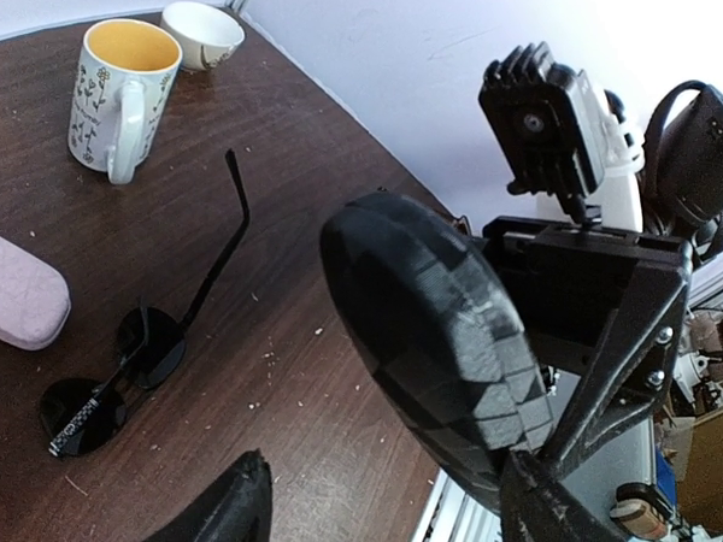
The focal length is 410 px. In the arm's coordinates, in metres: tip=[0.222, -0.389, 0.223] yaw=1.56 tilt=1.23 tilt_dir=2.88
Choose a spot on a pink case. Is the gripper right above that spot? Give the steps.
Pink case: at (27, 304)
Going straight down, the gripper lands at: (204, 513)
Offset right in the image ≈ -0.159 m
Offset up in the image ≈ 0.086 m
Image right, in the arm's axes = (cos(yaw), sin(yaw)) = (cos(1.56), sin(1.56)) = (0.011, 1.000)
Image up, in the arm's axes = (-sin(yaw), cos(yaw)) = (-1.000, 0.011)
Move = offset right * image right + offset up * image up = -0.159 * (0.011, 1.000) + 0.086 * (-1.000, 0.011) = (-0.088, -0.158) m
New position = tip + move = (0.222, -0.389) + (-0.088, -0.158) = (0.134, -0.547) m
Length of the move = sqrt((-0.088)^2 + (-0.158)^2) = 0.181 m
Lined up (within 0.02 m)? 0.181 >= 0.02, so no
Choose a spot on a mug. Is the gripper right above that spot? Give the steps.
Mug: at (129, 57)
Going straight down, the gripper lands at: (204, 513)
Offset right in the image ≈ -0.200 m
Offset up in the image ≈ 0.310 m
Image right, in the arm's axes = (cos(yaw), sin(yaw)) = (cos(1.56), sin(1.56)) = (0.011, 1.000)
Image up, in the arm's axes = (-sin(yaw), cos(yaw)) = (-1.000, 0.011)
Move = offset right * image right + offset up * image up = -0.200 * (0.011, 1.000) + 0.310 * (-1.000, 0.011) = (-0.312, -0.197) m
New position = tip + move = (0.222, -0.389) + (-0.312, -0.197) = (-0.090, -0.586) m
Length of the move = sqrt((-0.312)^2 + (-0.197)^2) = 0.369 m
Lined up (within 0.02 m)? 0.369 >= 0.02, so no
